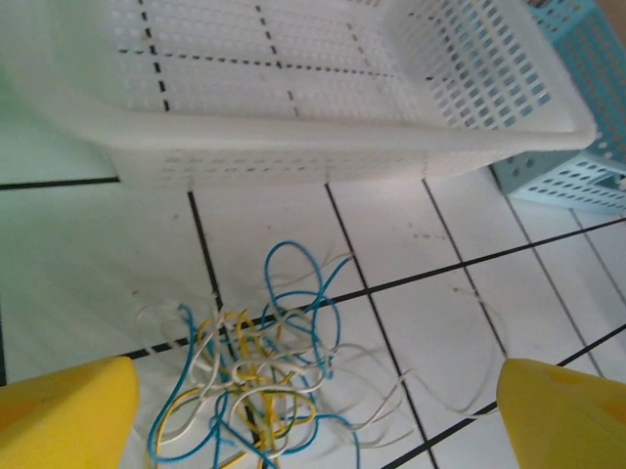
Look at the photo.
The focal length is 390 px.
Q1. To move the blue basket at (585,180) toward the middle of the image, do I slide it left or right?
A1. left

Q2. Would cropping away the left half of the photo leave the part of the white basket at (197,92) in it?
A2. no

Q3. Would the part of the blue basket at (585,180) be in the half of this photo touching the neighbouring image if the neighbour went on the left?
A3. no

